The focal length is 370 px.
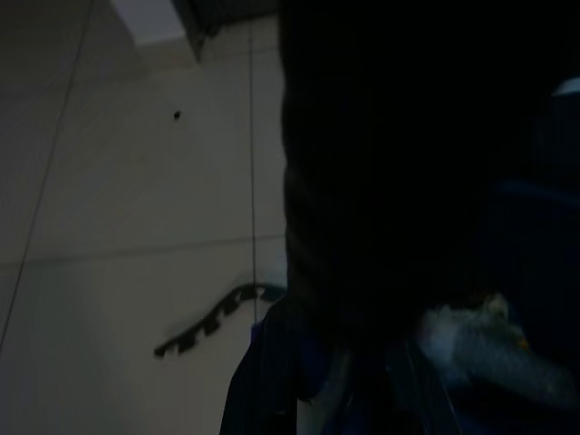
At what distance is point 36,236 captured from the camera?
889mm

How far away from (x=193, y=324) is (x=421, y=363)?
74.1cm

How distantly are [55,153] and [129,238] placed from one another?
362mm

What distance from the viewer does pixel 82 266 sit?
0.843 m

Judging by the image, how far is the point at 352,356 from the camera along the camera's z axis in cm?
7.3

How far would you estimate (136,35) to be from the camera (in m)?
0.929

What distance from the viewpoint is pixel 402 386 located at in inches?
2.69

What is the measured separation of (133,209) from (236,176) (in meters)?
0.261

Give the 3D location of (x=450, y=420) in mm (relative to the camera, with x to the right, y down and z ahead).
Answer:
(28, 36, 65)

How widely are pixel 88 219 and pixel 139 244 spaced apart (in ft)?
0.525

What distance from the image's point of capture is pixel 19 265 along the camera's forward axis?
86.7 centimetres

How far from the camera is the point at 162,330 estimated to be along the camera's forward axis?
2.474 feet

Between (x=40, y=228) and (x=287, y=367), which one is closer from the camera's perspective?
(x=287, y=367)

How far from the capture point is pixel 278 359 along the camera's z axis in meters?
0.075

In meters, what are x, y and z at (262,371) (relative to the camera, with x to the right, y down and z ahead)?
(-0.006, 0.030, 0.073)

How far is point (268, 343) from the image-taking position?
8.2cm

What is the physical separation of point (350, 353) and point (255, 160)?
2.736ft

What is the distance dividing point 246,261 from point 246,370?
2.385 ft

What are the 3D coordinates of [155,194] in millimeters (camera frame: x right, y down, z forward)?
(-337, -59, 884)

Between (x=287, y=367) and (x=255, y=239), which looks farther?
(x=255, y=239)
